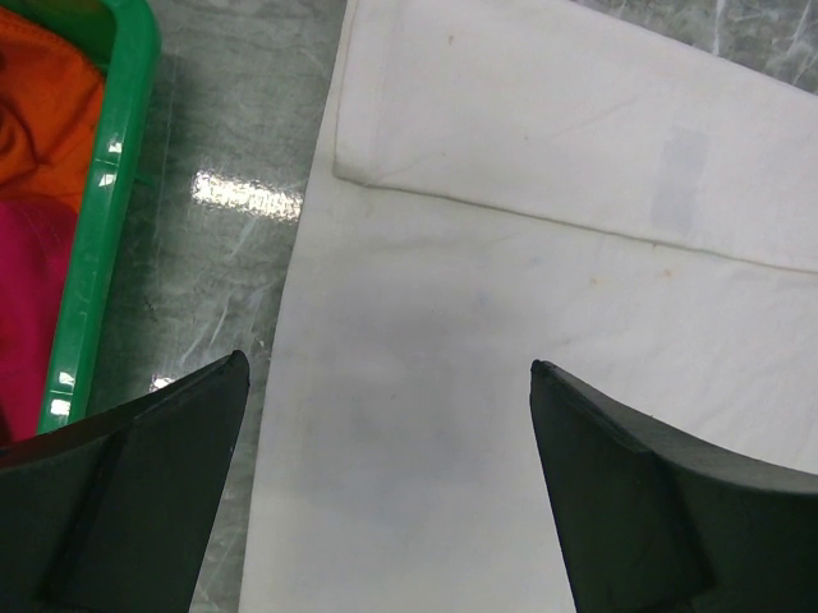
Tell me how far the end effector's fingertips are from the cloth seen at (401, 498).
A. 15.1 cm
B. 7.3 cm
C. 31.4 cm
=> A
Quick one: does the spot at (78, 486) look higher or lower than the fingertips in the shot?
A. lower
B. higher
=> A
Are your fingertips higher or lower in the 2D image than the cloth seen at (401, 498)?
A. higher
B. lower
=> A
